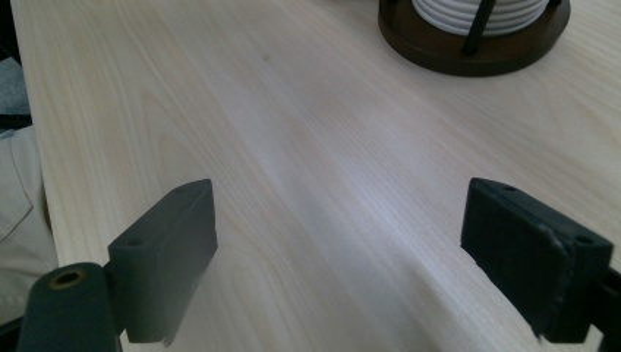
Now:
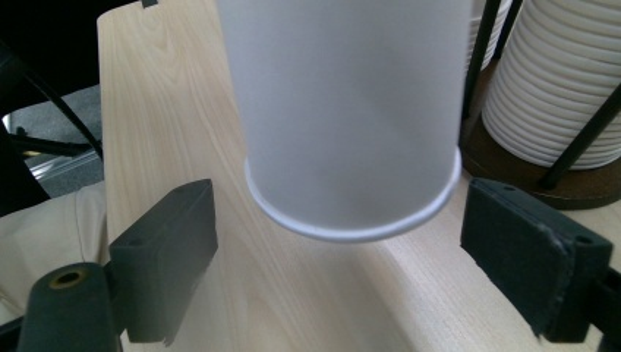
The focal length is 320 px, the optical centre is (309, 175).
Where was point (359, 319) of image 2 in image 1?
[293, 192]
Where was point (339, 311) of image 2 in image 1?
[273, 189]
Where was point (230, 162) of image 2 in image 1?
[161, 73]
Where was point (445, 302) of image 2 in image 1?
[374, 168]
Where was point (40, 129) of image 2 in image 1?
out of view
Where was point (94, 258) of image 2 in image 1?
[39, 194]
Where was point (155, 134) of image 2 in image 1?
[80, 56]
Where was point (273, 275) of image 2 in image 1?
[209, 167]
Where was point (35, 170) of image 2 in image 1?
out of view
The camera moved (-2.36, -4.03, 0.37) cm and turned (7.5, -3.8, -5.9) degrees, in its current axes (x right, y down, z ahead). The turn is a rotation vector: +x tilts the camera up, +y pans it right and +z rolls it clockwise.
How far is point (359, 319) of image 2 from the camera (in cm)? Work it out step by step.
In image 1: (293, 192)
Lens distortion: small
Without the rotation = (293, 192) rotated by (-7.5, 3.8, 5.9) degrees = (310, 234)
Parallax in y = 234 − 319 = -85 px
Pixels from centre = 234 − 175 = 59 px
Depth = (focal length × move down − pixels from centre × move ahead) ÷ parallax = (320 × (-4.03) − 59 × 0.37) ÷ (-85) = (-1289.6 − 21.83) ÷ (-85) = -1311.43 ÷ (-85) = 15.4 cm
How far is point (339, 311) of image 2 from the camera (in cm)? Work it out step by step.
In image 1: (273, 189)
Lens distortion: small
Without the rotation = (273, 189) rotated by (-7.5, 3.8, 5.9) degrees = (291, 228)
Parallax in y = 228 − 311 = -83 px
Pixels from centre = 228 − 175 = 53 px
Depth = (focal length × move down − pixels from centre × move ahead) ÷ parallax = (320 × (-4.03) − 53 × 0.37) ÷ (-83) = (-1289.6 − 19.61) ÷ (-83) = -1309.21 ÷ (-83) = 15.8 cm
